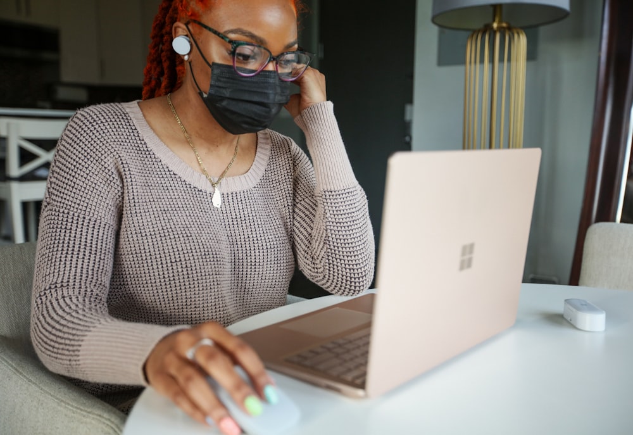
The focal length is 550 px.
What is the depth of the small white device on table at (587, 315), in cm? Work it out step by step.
Edge pixels: (563, 315), (605, 315)
Real span ≈ 6.4 cm
Span in the image = 605 − 563 = 42 px
Depth = focal length × real span / span in the image = 550 × 6.4 / 42 = 83.8 cm
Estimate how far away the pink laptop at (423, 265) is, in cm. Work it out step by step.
Edge pixels: (530, 148), (326, 389)
Real span ≈ 34.7 cm
Span in the image = √((530 − 326)² + (389 − 148)²) = 316 px
Depth = focal length × real span / span in the image = 550 × 34.7 / 316 = 60.4 cm
